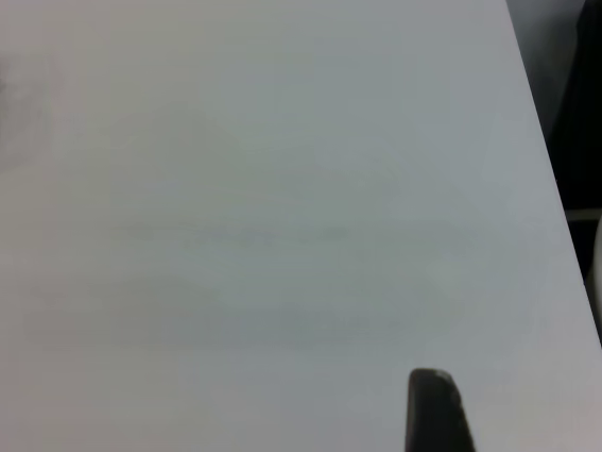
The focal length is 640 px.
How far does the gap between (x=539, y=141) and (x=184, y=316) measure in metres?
0.360

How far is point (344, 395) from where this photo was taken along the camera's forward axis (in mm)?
466

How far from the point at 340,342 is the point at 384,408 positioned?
5.8cm

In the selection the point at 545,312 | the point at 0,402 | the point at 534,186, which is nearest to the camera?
the point at 0,402

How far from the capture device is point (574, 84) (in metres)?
0.857

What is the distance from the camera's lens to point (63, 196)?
0.543 m

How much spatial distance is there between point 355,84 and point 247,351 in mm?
289

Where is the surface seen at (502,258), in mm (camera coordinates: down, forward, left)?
(27, 533, -167)

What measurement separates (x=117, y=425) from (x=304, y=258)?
18.7cm

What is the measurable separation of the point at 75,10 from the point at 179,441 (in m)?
0.446

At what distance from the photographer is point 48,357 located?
0.470m

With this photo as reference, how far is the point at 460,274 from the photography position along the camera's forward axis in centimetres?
52.4

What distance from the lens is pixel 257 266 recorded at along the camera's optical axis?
0.518 metres

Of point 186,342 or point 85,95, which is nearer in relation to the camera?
point 186,342

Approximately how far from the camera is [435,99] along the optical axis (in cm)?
62.3

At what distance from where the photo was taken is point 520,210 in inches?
22.06

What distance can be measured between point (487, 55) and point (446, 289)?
27.4 centimetres

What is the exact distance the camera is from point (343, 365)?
47.8cm

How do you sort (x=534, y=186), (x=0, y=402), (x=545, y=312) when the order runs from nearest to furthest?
(x=0, y=402), (x=545, y=312), (x=534, y=186)

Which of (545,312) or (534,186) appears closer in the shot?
(545,312)

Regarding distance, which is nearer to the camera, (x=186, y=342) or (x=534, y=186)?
(x=186, y=342)

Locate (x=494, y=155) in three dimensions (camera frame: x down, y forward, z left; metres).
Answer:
(-0.064, 0.590, -0.176)

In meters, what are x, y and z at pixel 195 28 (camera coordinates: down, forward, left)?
(-0.198, 0.656, 0.105)
